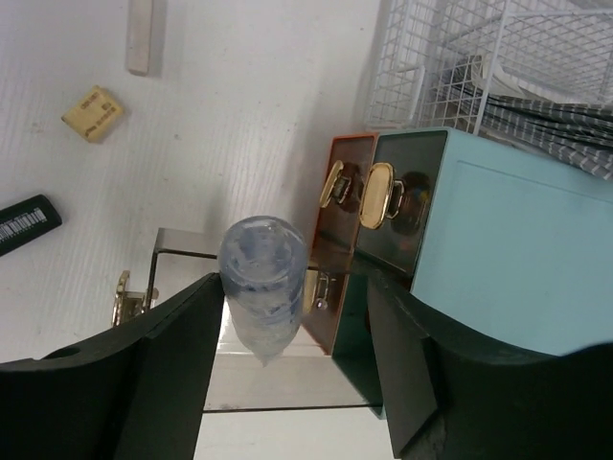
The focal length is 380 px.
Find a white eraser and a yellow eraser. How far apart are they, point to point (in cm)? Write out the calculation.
White eraser: pixel (139, 28), depth ≈ 24.3 cm
Yellow eraser: pixel (97, 110), depth ≈ 24.8 cm
Difference across the image ≈ 6.0 cm
Depth difference = 24.8 - 24.3 = 0.5 cm
Distance = sqrt(difference across the image^2 + depth difference^2) = sqrt(6.0^2 + 0.5^2) = 6.0 cm
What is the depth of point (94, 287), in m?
0.279
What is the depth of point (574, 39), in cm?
40.0
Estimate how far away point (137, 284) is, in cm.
29.0
